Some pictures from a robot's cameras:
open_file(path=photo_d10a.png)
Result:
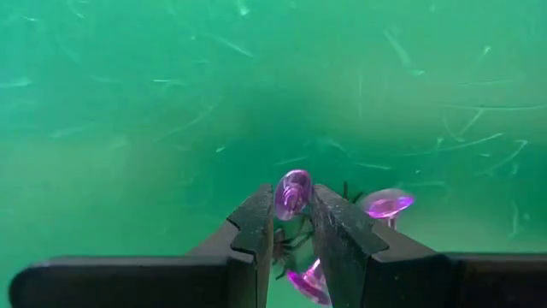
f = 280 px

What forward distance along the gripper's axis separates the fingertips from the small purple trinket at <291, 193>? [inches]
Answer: 0.5
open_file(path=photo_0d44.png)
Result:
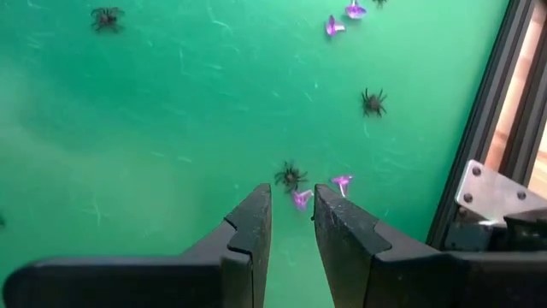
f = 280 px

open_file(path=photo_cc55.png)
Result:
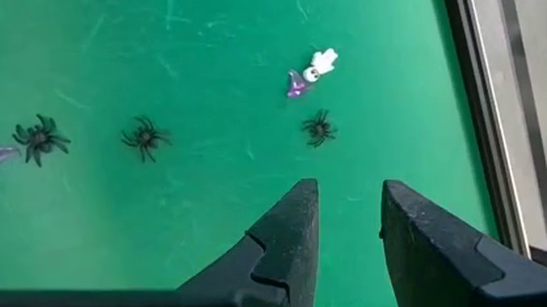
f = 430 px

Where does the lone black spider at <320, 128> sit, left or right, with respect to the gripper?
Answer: left
